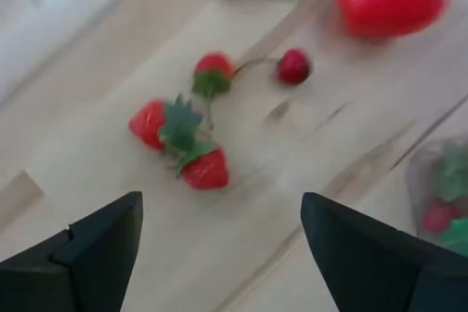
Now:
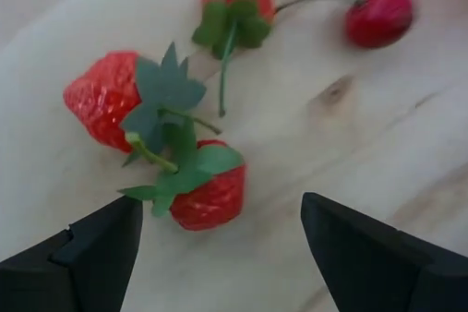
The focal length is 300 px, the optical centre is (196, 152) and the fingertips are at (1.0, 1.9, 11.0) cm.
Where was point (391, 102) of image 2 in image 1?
[316, 114]
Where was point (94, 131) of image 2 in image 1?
[144, 140]
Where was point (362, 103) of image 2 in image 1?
[296, 116]
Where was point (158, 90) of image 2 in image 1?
[174, 115]
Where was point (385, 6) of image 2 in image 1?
[292, 62]
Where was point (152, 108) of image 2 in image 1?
[173, 125]
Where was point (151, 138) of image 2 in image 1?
[173, 139]
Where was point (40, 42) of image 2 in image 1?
[114, 99]
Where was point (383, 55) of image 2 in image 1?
[305, 88]
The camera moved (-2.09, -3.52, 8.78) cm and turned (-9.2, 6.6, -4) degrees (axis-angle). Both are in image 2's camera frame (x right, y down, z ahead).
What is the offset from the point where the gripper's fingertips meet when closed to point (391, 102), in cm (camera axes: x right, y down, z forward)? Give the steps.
Match in image 1: (316, 114)
Lens distortion: small
With the camera's turn undone = (316, 114) rotated by (9.2, -6.6, 4) degrees = (284, 73)
Disparity in x = 284 − 391 = -107 px
Pixels from centre = 284 − 196 = 88 px
Depth = (focal length × move right − pixels from centre × move ahead) ÷ disparity = (300 × (-2.09) − 88 × 8.78) ÷ (-107) = (-627 − 772.64) ÷ (-107) = -1399.64 ÷ (-107) = 13.1 cm
Right of the camera = (x − centre x) × depth ÷ focal length = (391 − 196) × 13.1 ÷ 300 = 8.5 cm
Down from the camera = (y − centre y) × depth ÷ focal length = (102 − 152) × 13.1 ÷ 300 = -2.2 cm
From the fingertips = (right, down, depth) − fingertips = (8.5, -2.2, 13.1) − (1.0, 1.9, 11.0) = (7.5, -4.1, 2.1) cm
Is that point where the fingertips would close? no
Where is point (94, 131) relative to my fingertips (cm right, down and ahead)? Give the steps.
Match in image 1: (144, 140)
Lens distortion: small
With the camera's turn undone = (144, 140) rotated by (9.2, -6.6, 4) degrees = (109, 85)
Disparity in y = 85 − 131 = -46 px
Pixels from centre = 85 − 152 = -67 px
Depth = (focal length × move down − pixels from centre × move ahead) ÷ disparity = (300 × (-3.52) − (-67) × 8.78) ÷ (-46) = (-1056 − (-588.26)) ÷ (-46) = -467.74 ÷ (-46) = 10.2 cm
Right of the camera = (x − centre x) × depth ÷ focal length = (94 − 196) × 10.2 ÷ 300 = -3.5 cm
Down from the camera = (y − centre y) × depth ÷ focal length = (131 − 152) × 10.2 ÷ 300 = -0.7 cm
From the fingertips = (right, down, depth) − fingertips = (-3.5, -0.7, 10.2) − (1.0, 1.9, 11.0) = (-4.5, -2.6, -0.8) cm
Is that point where the fingertips would close? no
